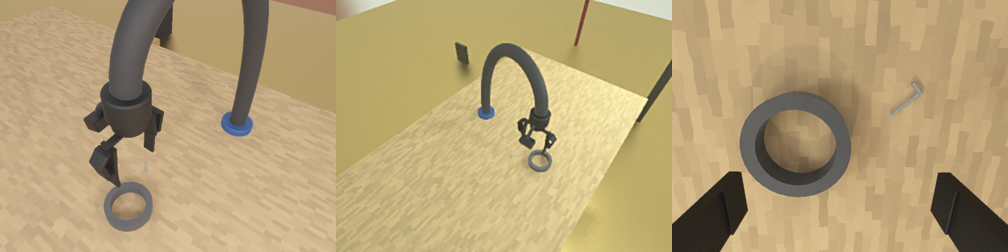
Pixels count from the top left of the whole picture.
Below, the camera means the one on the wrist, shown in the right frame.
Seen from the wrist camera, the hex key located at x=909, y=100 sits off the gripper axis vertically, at 2.7 cm up.
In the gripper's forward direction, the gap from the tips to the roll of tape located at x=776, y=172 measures 8.9 cm.
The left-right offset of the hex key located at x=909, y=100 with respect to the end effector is 7.0 cm right.
